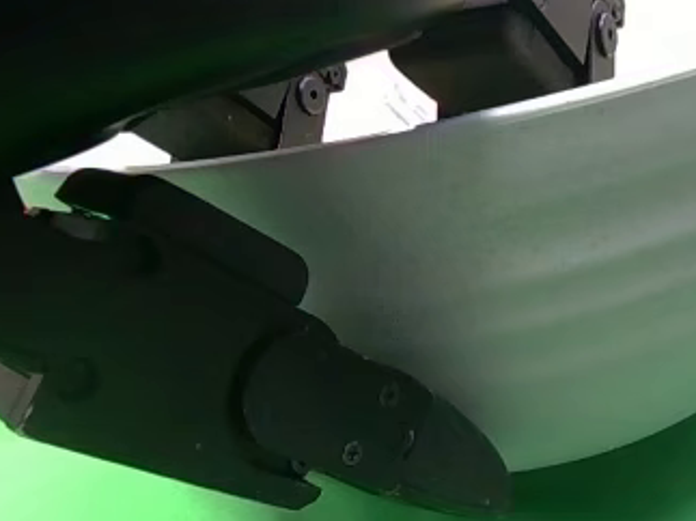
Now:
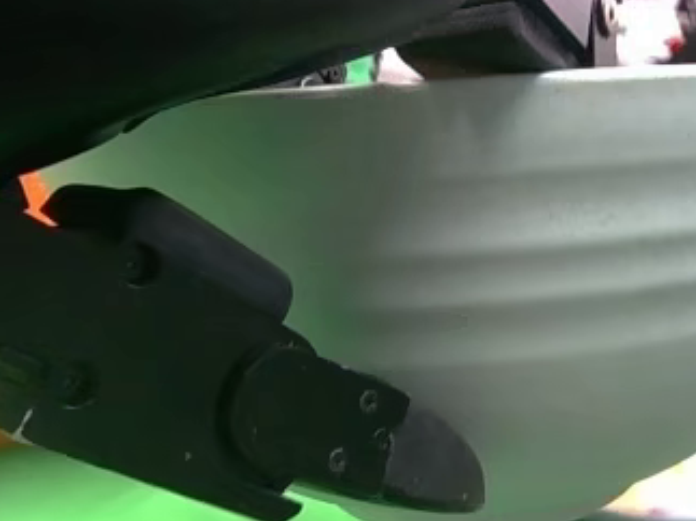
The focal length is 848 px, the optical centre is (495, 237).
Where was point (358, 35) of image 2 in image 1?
on the gripper
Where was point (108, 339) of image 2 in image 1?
on the gripper
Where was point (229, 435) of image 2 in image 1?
on the gripper
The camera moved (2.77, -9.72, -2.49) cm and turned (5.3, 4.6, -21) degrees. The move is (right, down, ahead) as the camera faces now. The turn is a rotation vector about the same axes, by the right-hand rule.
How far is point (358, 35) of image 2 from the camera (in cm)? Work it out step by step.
Same point in image 1: it moves with the camera, so can't triangulate
Depth by eye ≈ 9.4 cm
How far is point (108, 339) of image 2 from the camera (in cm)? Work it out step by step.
Same point in image 1: it moves with the camera, so can't triangulate
Depth by eye ≈ 10.0 cm
